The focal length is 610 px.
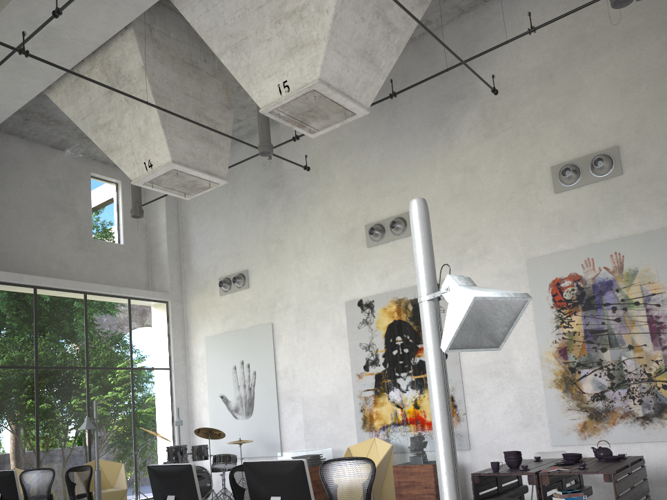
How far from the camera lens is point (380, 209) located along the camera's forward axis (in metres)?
12.0

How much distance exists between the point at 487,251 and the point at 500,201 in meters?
0.87

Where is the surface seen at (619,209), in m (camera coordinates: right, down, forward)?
(4.32, -0.61, 9.26)

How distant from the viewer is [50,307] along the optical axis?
31595mm

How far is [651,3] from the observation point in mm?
9560

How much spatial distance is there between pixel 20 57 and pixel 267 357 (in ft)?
24.4

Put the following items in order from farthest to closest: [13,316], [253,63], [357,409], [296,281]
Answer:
1. [13,316]
2. [296,281]
3. [357,409]
4. [253,63]

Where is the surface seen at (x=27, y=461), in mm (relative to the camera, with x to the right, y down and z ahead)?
(-13474, 9290, 25885)

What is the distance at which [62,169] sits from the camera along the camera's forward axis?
15.1 m

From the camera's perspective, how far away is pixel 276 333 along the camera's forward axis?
13777 mm

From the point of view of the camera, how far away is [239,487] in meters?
6.06

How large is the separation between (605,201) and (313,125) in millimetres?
4607

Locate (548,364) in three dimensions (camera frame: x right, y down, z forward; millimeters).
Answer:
(3412, 1812, 9443)

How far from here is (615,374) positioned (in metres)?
8.81

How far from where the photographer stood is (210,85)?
437 inches

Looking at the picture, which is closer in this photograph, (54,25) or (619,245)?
(619,245)

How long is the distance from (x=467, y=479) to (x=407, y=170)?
578 cm

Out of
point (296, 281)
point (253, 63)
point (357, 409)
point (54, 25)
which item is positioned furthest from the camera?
point (296, 281)

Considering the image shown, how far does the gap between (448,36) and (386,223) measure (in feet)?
11.7

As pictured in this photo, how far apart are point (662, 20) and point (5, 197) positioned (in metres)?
13.1

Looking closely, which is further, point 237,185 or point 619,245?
point 237,185

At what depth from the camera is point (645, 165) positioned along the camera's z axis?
9.16m

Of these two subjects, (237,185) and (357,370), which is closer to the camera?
(357,370)
